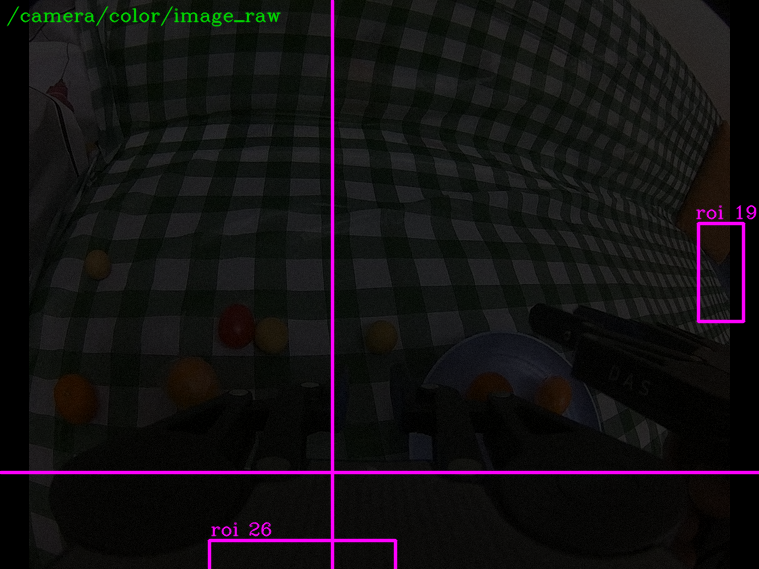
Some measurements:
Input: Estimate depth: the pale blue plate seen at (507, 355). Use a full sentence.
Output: The distance from the camera to the pale blue plate seen at (507, 355) is 276mm.
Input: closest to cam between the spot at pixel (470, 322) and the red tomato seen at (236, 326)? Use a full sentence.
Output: Between the spot at pixel (470, 322) and the red tomato seen at (236, 326), the one closer to the camera is the red tomato seen at (236, 326).
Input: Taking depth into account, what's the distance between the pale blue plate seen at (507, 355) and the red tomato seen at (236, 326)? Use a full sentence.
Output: The distance from the pale blue plate seen at (507, 355) to the red tomato seen at (236, 326) is 231mm.
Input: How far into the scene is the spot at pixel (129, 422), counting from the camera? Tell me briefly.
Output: The depth of the spot at pixel (129, 422) is 177mm.
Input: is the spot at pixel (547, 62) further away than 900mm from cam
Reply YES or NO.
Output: NO
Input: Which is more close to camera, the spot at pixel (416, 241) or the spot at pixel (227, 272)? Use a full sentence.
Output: Looking at the spot at pixel (416, 241) and the spot at pixel (227, 272), the camera sits closer to the spot at pixel (227, 272).
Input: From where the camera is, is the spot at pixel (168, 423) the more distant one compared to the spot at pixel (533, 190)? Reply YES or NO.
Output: NO
